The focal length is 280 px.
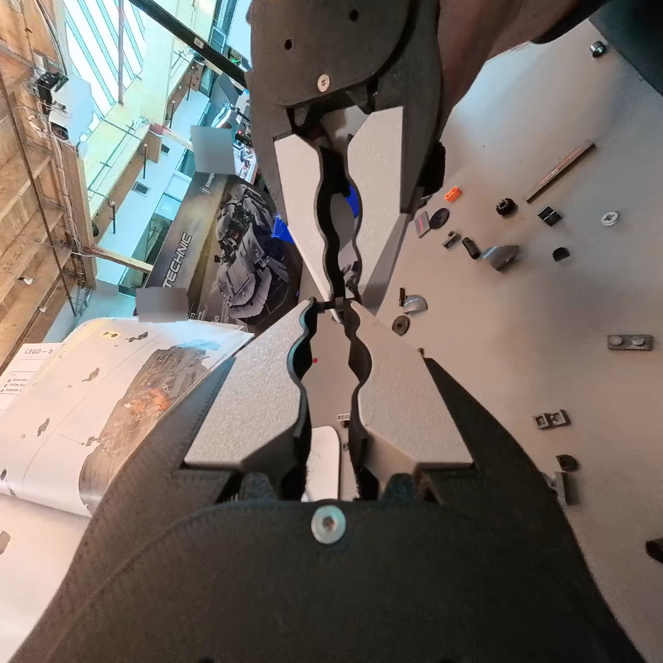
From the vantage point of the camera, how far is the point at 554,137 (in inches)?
8.83

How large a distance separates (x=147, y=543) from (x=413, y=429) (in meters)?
0.059

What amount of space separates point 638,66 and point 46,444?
1.767 ft

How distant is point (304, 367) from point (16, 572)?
300mm

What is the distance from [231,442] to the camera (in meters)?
0.067

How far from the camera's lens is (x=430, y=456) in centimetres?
6.4

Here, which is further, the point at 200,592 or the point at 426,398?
the point at 426,398

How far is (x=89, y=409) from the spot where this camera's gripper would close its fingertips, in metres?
0.273

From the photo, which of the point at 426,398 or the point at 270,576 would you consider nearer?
the point at 270,576

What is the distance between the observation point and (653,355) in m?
0.143

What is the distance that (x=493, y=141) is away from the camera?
0.277 meters

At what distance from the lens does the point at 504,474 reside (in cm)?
6.1

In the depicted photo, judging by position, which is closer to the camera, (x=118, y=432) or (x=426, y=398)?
(x=426, y=398)

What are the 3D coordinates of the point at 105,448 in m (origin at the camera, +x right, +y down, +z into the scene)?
(-0.190, 0.099, 0.234)

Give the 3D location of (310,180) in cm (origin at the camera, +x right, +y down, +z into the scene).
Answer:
(-1.0, -7.5, 13.9)

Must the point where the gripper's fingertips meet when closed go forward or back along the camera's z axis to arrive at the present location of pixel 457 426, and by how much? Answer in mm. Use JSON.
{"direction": "back", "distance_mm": 81}

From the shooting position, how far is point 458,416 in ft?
0.241

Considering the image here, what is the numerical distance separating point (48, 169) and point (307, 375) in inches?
248.50

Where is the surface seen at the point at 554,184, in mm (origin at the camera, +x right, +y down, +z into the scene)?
(170, -112, 213)

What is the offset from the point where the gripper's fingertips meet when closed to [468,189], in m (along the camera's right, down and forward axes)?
(0.141, -0.131, 0.134)

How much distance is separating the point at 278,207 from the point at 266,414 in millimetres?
119

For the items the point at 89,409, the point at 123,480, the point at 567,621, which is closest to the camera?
the point at 567,621

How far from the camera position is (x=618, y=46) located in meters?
0.196

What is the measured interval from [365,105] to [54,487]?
1.150 feet

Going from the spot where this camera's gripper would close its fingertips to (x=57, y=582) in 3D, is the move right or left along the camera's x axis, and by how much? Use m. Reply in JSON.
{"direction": "left", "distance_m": 0.196}

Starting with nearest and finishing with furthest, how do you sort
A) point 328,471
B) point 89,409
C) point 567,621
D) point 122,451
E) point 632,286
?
point 567,621 → point 632,286 → point 122,451 → point 89,409 → point 328,471

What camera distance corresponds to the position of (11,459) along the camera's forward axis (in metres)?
0.253
